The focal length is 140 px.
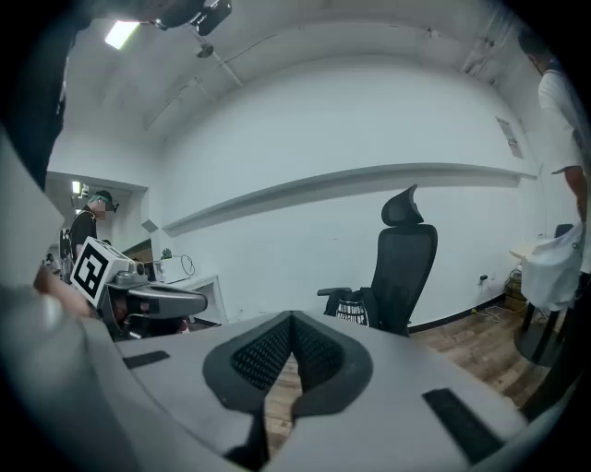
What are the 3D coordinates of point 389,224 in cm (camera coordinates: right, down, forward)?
(53.8, -7.2, 71.9)

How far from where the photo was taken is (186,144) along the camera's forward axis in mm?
1362

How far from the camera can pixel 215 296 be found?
132.5 cm

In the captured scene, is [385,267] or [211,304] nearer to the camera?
[385,267]

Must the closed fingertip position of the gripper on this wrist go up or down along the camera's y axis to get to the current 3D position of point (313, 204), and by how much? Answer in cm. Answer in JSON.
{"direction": "up", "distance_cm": 32.1}

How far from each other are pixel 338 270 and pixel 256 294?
0.795 metres

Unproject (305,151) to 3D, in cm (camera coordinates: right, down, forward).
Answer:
(7.0, -66.3, 98.4)

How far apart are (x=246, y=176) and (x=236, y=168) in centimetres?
15.0

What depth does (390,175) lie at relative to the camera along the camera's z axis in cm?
96.7

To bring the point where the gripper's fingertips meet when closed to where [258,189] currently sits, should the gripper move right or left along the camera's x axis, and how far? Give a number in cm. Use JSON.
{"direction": "left", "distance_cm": 30.4}

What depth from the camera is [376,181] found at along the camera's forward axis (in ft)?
3.274

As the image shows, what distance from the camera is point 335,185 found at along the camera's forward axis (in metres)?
1.077

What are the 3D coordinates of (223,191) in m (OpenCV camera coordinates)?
(-0.668, -0.422, 1.173)

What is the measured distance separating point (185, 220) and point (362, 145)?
196.4 centimetres

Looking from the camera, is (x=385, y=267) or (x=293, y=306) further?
(x=293, y=306)

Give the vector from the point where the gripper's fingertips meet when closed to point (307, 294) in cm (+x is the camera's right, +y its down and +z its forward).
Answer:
(9.9, 44.0, 103.0)

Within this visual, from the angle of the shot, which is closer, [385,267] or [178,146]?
[385,267]

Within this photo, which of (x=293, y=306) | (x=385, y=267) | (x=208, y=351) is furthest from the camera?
(x=293, y=306)

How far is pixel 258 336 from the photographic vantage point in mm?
69

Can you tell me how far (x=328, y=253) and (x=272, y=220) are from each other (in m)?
0.549

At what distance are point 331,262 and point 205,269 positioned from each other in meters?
1.367

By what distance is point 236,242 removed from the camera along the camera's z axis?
1296 millimetres

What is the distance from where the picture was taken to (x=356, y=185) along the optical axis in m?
1.037

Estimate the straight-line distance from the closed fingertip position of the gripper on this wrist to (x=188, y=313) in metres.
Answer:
0.153

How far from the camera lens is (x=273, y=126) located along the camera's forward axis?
3.440ft

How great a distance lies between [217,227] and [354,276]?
4.570ft

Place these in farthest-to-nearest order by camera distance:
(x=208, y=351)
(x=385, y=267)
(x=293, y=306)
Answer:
(x=293, y=306) → (x=385, y=267) → (x=208, y=351)
